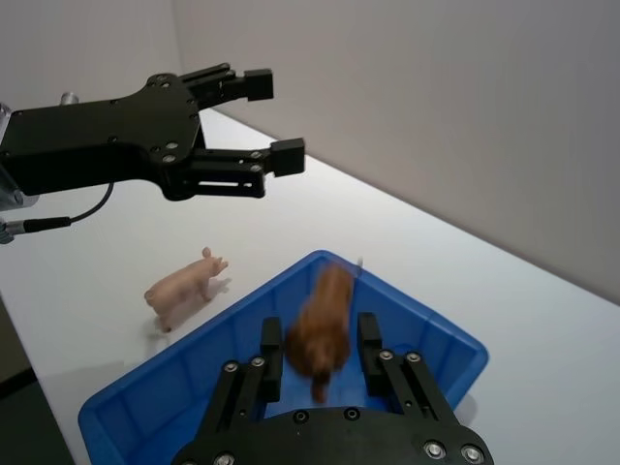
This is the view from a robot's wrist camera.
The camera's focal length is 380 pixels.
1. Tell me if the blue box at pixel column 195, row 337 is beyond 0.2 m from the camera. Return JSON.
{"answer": true}
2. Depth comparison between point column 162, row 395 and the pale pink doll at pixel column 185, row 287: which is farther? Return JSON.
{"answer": "pale pink doll at pixel column 185, row 287"}
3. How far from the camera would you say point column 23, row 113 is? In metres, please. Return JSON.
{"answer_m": 0.198}
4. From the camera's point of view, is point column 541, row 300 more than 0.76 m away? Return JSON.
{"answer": false}
